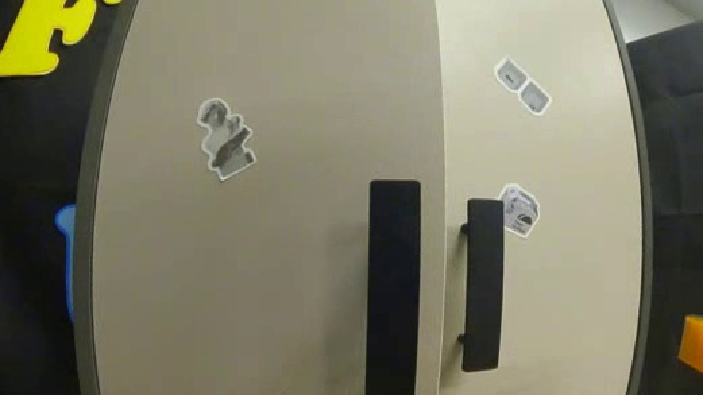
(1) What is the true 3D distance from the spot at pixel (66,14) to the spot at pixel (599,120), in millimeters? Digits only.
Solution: 1009
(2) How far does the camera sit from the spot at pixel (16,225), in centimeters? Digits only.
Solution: 63.4
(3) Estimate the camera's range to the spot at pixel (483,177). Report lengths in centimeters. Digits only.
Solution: 37.5
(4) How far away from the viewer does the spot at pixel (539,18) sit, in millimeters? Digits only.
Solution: 419
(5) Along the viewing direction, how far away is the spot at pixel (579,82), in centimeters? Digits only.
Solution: 40.8
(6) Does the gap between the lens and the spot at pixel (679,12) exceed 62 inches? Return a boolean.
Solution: true
